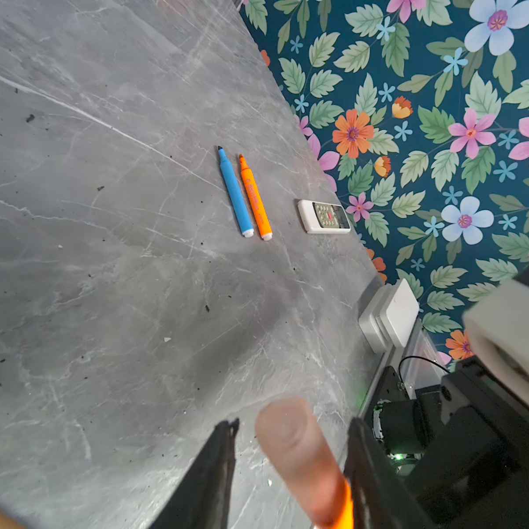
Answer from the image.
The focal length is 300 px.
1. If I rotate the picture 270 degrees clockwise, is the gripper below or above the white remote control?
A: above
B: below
B: below
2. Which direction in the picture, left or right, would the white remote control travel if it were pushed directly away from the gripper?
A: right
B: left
A: right
